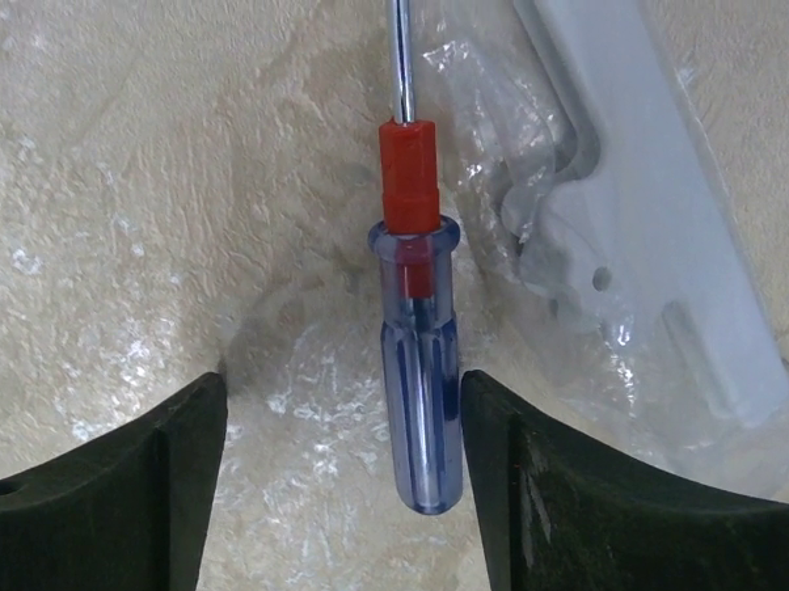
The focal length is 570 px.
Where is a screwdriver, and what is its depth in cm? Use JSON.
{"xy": [413, 239], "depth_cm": 12.4}
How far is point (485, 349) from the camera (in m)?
0.155
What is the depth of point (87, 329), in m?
0.143
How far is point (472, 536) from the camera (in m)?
0.184
